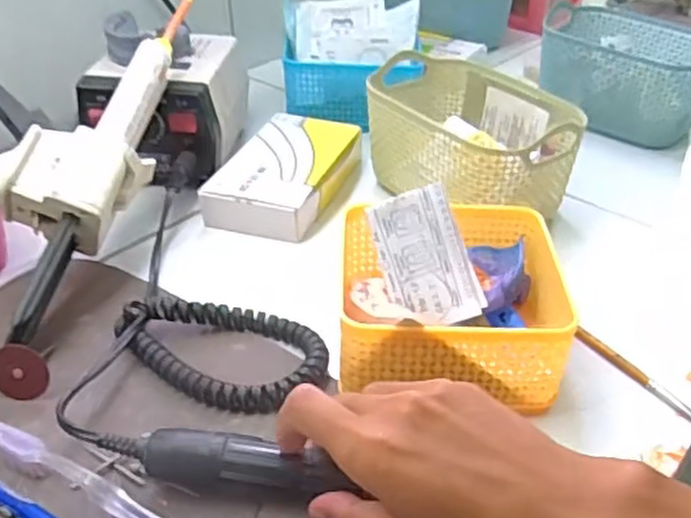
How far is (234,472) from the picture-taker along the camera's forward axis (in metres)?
0.342

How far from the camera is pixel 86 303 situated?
0.490 m

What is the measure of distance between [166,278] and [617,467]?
35.6 cm

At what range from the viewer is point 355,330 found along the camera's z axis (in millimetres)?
375

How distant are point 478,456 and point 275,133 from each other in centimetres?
41.8

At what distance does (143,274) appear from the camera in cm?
51.3

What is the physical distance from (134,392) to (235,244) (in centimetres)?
17.8

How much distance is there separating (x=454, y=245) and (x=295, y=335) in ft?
0.369

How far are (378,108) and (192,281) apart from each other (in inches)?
7.77

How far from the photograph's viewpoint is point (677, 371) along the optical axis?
432 millimetres

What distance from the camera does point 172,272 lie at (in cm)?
54.1

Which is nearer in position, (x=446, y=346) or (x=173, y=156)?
(x=446, y=346)

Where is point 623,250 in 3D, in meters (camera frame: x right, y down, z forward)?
(0.240, -0.005, 0.599)

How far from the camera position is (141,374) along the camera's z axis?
1.407 feet

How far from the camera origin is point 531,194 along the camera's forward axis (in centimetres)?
56.2

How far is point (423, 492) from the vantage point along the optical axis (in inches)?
10.87

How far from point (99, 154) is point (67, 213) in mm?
44

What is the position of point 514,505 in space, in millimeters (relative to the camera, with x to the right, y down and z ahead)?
(68, 99, 270)

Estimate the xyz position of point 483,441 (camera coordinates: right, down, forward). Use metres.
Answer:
(0.058, 0.077, 0.286)
